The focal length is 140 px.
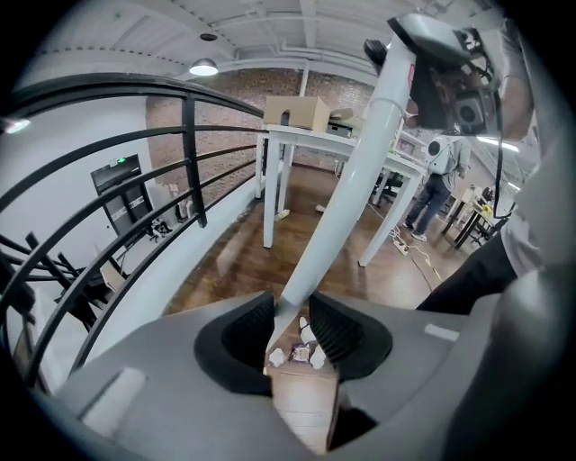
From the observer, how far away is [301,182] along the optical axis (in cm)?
228.9

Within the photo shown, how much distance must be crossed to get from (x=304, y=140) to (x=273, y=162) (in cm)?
17.9

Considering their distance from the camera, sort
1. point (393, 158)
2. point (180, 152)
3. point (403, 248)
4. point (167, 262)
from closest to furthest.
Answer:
point (393, 158)
point (167, 262)
point (403, 248)
point (180, 152)

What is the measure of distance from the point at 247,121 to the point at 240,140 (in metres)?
0.52

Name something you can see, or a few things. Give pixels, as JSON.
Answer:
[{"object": "long white handle", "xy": [352, 189]}]

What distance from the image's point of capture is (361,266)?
3.086ft

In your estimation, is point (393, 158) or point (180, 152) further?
point (180, 152)

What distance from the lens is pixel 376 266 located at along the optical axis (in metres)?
0.95

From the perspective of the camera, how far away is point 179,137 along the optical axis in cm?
314.2

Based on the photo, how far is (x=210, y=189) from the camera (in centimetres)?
410.2

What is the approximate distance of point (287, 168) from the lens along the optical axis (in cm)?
111.1

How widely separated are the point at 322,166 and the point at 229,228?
3.31 m

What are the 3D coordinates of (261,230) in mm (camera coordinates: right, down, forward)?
(-217, 32, 1118)

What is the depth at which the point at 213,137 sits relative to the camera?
122.86 inches

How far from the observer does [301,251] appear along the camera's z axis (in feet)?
3.24

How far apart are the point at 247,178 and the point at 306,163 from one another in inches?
101.50

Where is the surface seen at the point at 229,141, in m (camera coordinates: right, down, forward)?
(-1.581, -2.314, 3.171)
